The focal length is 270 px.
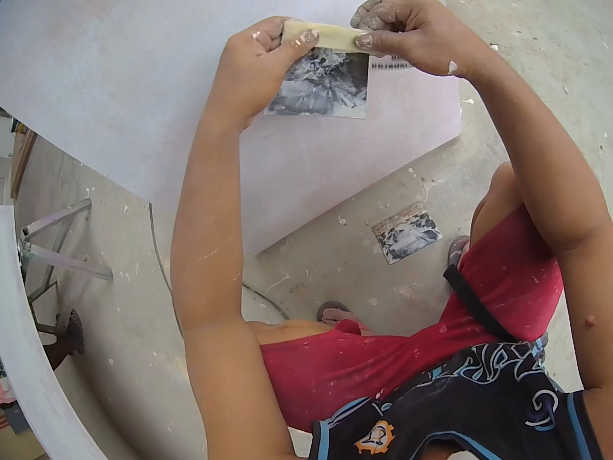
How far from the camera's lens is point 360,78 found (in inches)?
9.59

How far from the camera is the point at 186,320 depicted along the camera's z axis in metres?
0.237

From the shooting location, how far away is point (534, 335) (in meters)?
0.271

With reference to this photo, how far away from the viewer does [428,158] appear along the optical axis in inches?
23.01

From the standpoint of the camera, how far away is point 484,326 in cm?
28.8

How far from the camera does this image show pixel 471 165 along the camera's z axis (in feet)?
1.812

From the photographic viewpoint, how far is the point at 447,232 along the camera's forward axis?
22.67 inches

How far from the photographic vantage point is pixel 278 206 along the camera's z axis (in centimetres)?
54.7
